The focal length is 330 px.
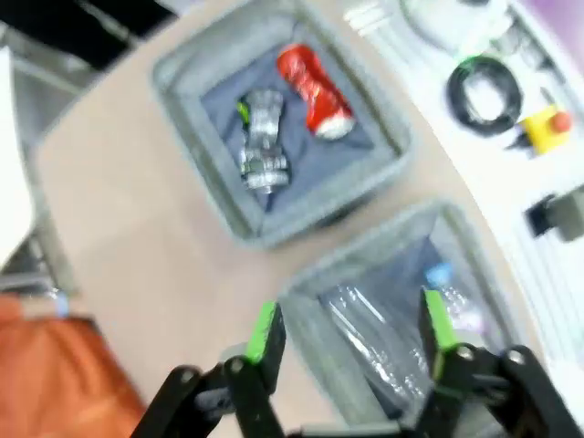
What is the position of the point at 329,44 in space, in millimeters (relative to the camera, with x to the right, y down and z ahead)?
(47, -227, 373)

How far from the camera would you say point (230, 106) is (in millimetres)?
425

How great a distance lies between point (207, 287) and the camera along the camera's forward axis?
1.441ft

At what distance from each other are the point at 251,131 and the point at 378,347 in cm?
31.3

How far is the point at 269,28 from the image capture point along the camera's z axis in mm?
410

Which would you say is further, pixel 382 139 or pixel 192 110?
pixel 192 110

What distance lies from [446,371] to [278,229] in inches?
12.81

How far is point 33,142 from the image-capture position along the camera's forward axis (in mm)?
1302

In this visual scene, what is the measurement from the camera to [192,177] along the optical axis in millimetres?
444

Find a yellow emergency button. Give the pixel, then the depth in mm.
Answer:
[548, 128], 430 mm

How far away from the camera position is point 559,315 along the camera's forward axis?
1.564 feet

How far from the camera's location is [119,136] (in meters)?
0.464

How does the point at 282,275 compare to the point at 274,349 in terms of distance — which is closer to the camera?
the point at 274,349

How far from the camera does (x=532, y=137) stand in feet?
1.500

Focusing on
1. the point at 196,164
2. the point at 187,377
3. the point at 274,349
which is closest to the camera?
the point at 187,377

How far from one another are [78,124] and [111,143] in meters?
0.101

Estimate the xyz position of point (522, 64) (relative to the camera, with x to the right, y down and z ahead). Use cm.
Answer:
(44.6, -31.0, 47.6)

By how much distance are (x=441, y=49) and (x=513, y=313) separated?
18.80 inches
